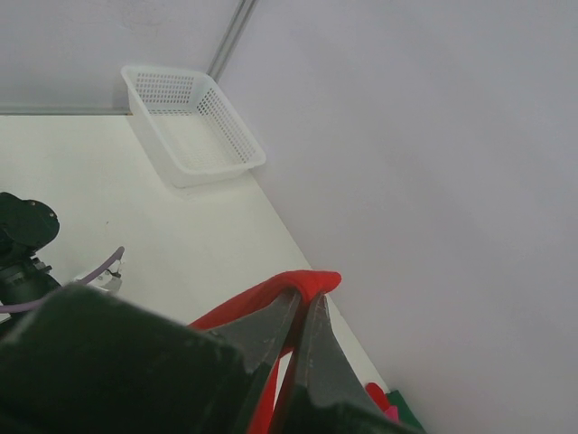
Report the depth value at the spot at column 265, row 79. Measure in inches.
28.9 inches

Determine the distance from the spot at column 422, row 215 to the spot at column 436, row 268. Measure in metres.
0.091 metres

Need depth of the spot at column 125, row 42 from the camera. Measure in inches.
24.0 inches

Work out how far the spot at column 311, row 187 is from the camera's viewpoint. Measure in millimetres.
715 millimetres

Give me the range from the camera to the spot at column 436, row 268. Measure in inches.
23.0 inches

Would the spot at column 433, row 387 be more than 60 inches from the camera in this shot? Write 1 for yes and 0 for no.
0

